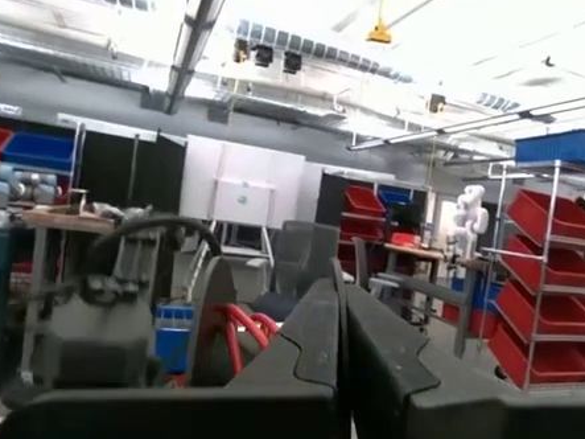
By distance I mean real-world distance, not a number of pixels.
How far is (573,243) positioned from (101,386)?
3.299 metres

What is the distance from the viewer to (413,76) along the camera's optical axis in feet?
14.602

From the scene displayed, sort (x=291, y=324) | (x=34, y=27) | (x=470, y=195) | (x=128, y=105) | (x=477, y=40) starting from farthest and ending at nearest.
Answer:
(x=128, y=105) → (x=34, y=27) → (x=477, y=40) → (x=470, y=195) → (x=291, y=324)

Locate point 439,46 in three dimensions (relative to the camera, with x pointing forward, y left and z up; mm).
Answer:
(4162, -1431, 1682)

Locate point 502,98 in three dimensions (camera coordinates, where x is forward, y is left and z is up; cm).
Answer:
(466.3, -230.8, 132.8)

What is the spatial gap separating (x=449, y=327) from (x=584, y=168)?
211.5 centimetres

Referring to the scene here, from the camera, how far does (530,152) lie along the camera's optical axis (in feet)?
10.062

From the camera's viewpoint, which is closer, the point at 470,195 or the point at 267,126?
the point at 470,195

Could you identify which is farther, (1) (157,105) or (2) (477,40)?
(1) (157,105)

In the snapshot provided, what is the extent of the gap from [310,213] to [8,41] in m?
3.710

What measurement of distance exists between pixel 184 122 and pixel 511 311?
4.154 metres

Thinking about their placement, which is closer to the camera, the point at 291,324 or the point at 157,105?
the point at 291,324

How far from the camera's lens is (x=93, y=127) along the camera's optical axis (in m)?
4.032

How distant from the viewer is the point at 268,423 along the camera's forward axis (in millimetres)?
35

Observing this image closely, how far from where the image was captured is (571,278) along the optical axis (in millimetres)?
2877

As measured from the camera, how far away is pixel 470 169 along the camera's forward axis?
5903 mm

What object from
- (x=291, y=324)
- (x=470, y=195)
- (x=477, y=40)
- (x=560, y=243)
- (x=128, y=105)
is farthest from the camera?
(x=128, y=105)

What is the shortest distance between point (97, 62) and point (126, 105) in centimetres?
61.6

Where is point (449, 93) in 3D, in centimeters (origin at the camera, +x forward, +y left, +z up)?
(461.4, -170.2, 136.5)

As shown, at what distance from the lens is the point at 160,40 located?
439.8 cm

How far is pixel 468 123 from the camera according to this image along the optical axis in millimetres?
5205

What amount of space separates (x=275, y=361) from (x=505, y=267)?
341.9 cm

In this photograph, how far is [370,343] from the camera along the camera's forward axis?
0.244 ft
